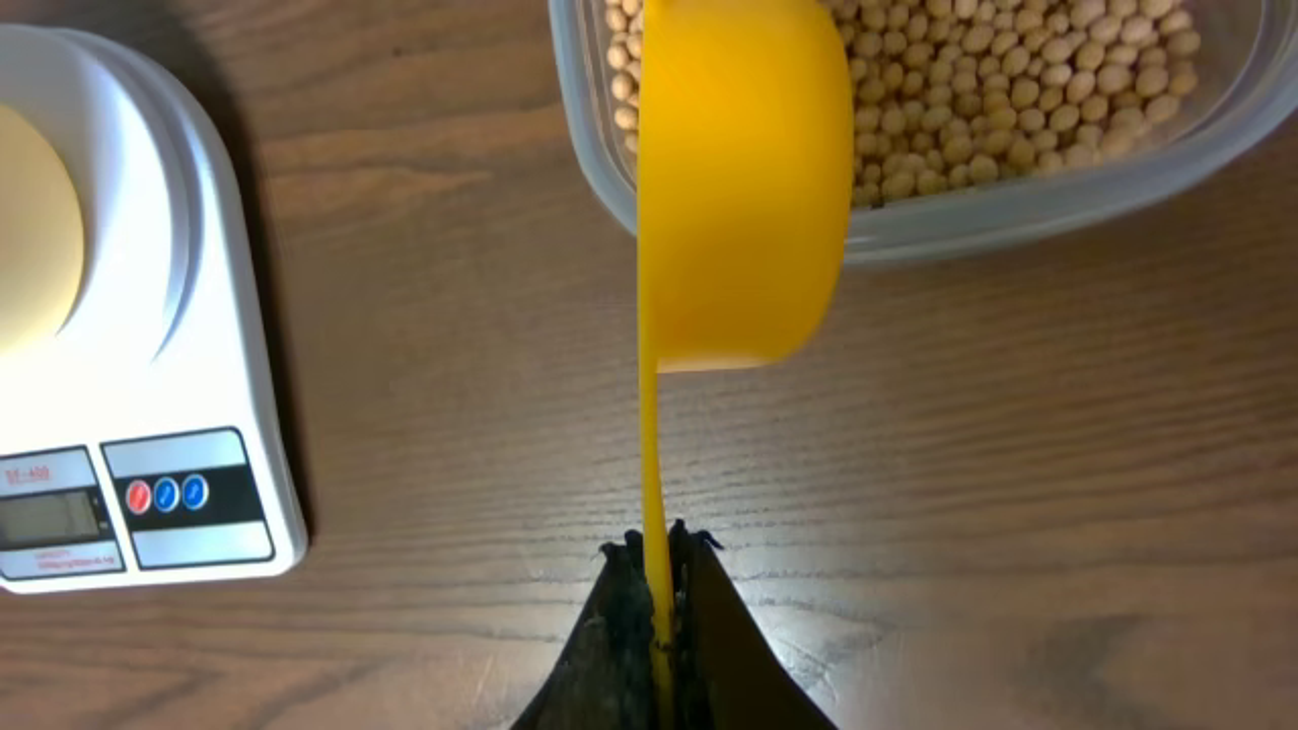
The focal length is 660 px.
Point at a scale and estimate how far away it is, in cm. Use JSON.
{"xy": [147, 479], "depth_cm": 25.9}
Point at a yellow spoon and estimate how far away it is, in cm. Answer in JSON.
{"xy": [723, 161], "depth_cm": 9.3}
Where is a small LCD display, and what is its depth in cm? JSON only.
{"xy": [47, 518], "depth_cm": 27.3}
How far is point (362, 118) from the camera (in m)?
0.249
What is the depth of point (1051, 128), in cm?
16.2
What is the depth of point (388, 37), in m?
0.245
